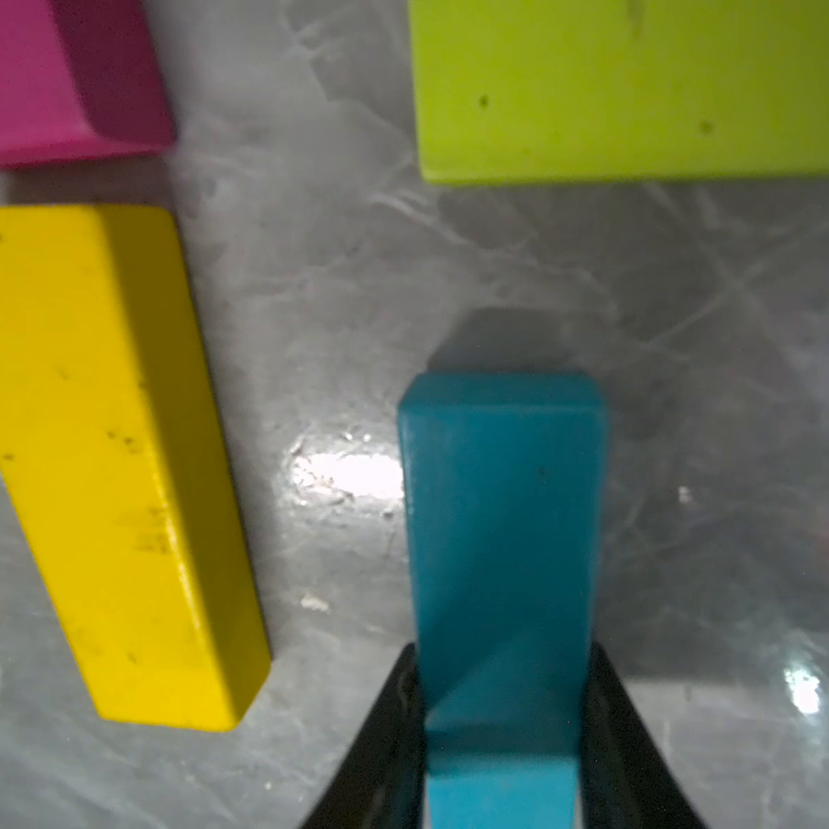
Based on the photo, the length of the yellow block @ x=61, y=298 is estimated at 3.5 in.
